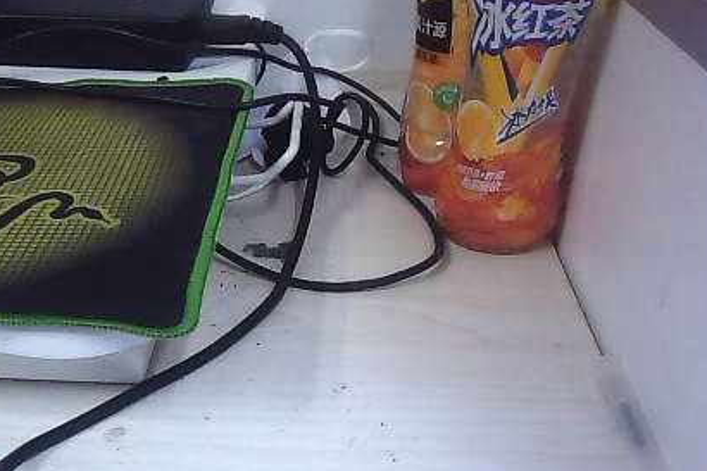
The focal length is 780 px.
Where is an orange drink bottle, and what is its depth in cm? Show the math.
Location: (511, 94)
Endpoints: (463, 84), (587, 100)
Size in pixels = √((587 − 463)² + (100 − 84)²) = 125 px
True size ≈ 6.4 cm
Distance = focal length × true size ÷ size in pixels = 780 × 6.4 ÷ 125 = 39.9 cm
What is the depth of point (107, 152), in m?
0.389
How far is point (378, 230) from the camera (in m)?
0.459
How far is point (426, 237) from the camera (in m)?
0.452
